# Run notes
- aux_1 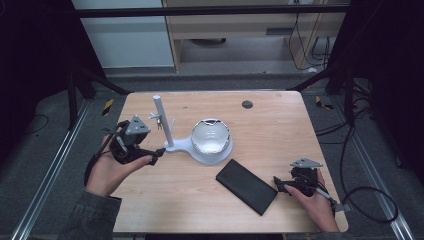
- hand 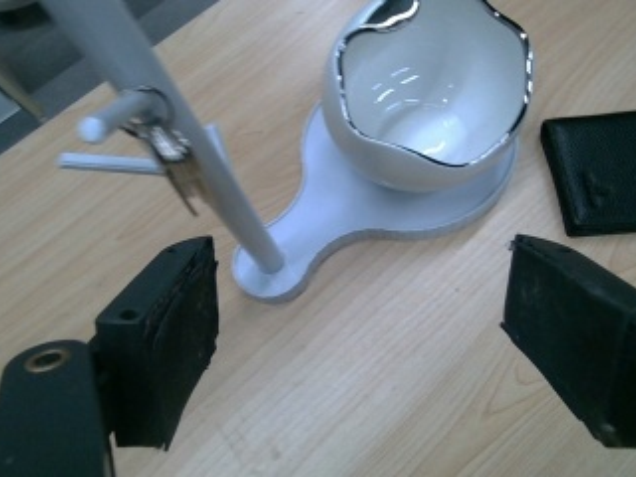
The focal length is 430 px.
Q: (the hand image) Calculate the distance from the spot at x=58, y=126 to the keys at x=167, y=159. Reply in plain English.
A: Looks like 13.3 inches.
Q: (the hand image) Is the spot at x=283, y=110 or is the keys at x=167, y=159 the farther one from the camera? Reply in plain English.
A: The spot at x=283, y=110 is deeper.
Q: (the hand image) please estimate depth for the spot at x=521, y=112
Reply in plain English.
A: It's about 10.4 inches away.
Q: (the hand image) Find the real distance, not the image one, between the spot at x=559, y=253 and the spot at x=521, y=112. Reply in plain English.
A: That's roughly 8.2 inches.
